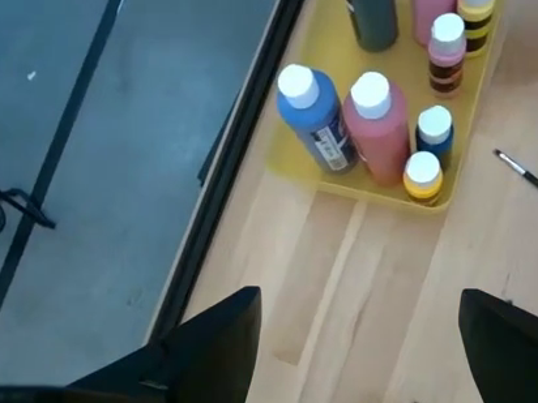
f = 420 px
To tow the yellow paint bottle at x=479, y=17 over to the small pink bottle at x=375, y=112, which way should the robot drag it, right or left?
A: left
B: right
Answer:
A
With x increasing to the right across the image, is the x-coordinate of the small pink bottle at x=375, y=112 greater than that of the thin dark paintbrush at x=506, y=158?
A: yes
B: no
Answer:
B
If you stood opposite the camera facing the lens, which side is the thin dark paintbrush on, left or right?
A: right
B: left
Answer:
B
